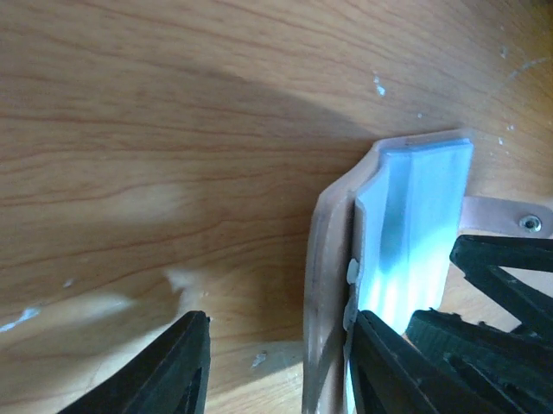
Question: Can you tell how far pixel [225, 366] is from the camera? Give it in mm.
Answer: 120 mm

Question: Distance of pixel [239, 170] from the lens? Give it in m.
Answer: 0.101 m

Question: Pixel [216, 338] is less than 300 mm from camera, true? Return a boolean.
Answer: true

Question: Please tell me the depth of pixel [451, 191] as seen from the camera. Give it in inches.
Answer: 6.5 in

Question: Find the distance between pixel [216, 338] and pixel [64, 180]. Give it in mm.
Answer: 69 mm

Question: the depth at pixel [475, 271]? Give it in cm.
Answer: 14.8 cm

